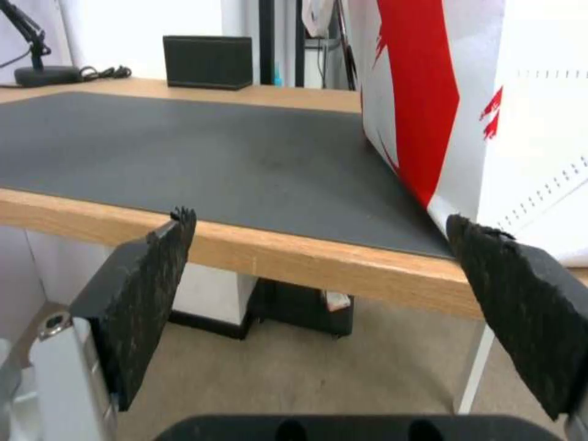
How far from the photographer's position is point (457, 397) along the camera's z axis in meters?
1.061

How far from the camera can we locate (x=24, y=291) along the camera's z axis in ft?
4.452

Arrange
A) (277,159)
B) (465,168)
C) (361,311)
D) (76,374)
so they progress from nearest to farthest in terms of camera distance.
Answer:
(76,374)
(465,168)
(277,159)
(361,311)

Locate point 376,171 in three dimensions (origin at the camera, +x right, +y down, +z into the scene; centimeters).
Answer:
(9.0, -4.2, 32.8)

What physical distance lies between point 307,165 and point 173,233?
0.788ft

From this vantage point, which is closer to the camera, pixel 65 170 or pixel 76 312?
pixel 76 312

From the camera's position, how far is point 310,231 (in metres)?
0.229

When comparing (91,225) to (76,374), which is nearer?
(76,374)

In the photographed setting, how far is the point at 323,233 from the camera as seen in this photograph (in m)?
0.226

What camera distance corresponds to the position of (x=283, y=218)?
0.804 feet

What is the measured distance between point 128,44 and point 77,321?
1.074m

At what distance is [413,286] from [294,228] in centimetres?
9.1

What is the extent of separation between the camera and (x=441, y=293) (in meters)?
0.190

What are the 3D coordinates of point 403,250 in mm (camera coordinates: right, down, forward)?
(76, 15, 209)

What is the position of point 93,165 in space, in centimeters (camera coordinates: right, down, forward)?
(-22.8, -4.8, 33.5)

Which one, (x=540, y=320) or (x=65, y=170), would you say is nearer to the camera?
(x=540, y=320)

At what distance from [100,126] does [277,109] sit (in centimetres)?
29.4

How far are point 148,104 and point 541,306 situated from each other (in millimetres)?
661

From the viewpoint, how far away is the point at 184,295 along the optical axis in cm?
127.7

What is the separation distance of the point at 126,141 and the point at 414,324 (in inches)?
52.33

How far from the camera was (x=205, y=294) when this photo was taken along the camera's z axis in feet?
4.089

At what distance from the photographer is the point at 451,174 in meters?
0.196

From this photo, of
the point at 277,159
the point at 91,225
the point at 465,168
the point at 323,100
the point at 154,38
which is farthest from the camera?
the point at 154,38
